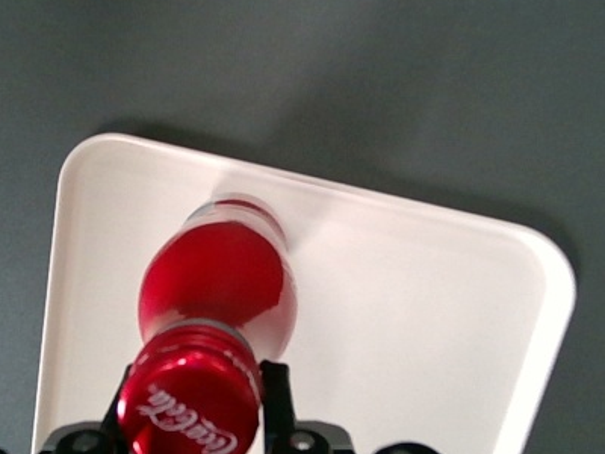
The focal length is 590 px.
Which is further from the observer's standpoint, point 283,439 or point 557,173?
point 557,173

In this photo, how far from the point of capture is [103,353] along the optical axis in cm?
34.1

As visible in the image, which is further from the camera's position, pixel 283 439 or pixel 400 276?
pixel 400 276

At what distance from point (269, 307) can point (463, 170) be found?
0.508 feet

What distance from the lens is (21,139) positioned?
31.6 centimetres

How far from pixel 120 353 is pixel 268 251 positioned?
0.19 metres

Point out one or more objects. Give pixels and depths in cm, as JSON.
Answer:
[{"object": "small red coke bottle", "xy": [215, 294], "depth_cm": 16.5}, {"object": "pale pinkish-beige tray", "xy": [412, 332], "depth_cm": 31.3}]

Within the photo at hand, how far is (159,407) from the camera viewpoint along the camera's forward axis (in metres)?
0.12

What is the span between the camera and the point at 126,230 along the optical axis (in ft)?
1.05

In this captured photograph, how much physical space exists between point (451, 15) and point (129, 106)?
0.17 metres

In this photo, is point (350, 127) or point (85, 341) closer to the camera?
point (350, 127)

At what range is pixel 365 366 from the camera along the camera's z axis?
0.32 metres

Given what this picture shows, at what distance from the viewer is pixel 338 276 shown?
0.31m

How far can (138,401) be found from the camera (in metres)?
0.12

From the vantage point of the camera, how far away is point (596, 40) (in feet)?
0.89

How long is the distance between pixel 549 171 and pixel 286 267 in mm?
160

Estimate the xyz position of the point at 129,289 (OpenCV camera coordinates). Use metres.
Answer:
(-0.100, 0.036, 0.329)

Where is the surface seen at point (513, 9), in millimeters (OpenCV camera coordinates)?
(95, -99, 271)
